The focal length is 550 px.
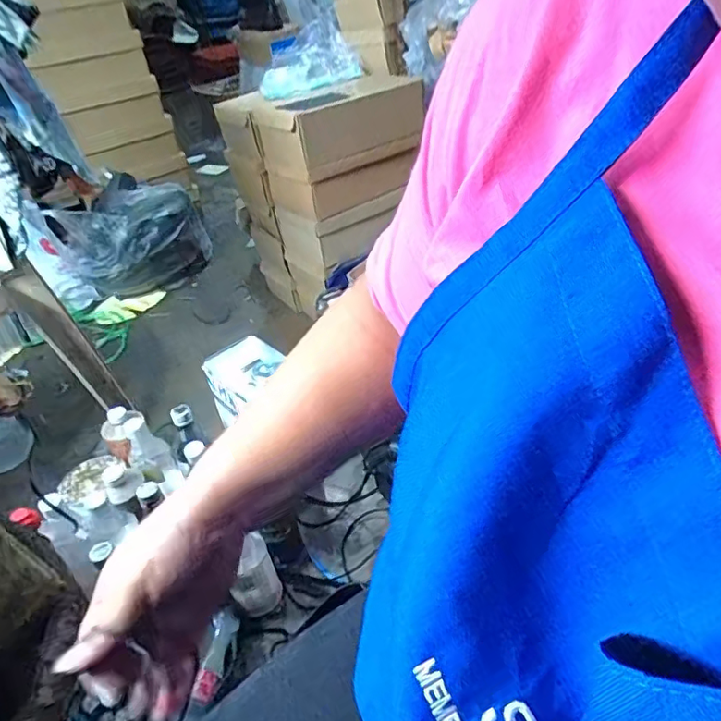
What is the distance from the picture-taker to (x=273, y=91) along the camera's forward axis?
1.210 m

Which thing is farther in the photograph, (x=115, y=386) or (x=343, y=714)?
(x=115, y=386)

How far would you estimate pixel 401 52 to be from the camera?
1.221m

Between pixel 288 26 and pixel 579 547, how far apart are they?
8.306ft

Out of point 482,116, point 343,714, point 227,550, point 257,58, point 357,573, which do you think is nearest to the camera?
point 482,116

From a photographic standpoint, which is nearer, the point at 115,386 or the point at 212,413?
the point at 115,386

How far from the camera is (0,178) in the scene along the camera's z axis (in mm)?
817

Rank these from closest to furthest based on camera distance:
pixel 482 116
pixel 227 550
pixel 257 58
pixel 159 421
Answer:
pixel 482 116, pixel 227 550, pixel 159 421, pixel 257 58

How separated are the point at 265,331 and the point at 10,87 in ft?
2.500

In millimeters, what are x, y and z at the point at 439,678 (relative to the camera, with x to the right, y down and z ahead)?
(23, 92, 158)

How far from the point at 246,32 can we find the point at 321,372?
238.8 cm

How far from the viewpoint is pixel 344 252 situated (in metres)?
1.182

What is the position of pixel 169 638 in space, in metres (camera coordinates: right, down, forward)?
(-0.124, 0.181, 0.355)

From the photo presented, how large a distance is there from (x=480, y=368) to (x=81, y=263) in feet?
4.910

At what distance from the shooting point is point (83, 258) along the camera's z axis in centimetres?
144.4

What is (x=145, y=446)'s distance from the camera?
0.896 metres

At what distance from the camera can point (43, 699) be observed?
45.2 centimetres

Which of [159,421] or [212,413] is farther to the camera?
[212,413]

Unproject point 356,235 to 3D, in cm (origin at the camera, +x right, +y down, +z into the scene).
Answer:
(-0.9, -27.1, 118.2)

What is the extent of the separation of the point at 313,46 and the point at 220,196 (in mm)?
877

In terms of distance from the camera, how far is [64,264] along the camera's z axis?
1.520 metres

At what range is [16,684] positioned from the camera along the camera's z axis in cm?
45.8

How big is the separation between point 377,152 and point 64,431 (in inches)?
35.38
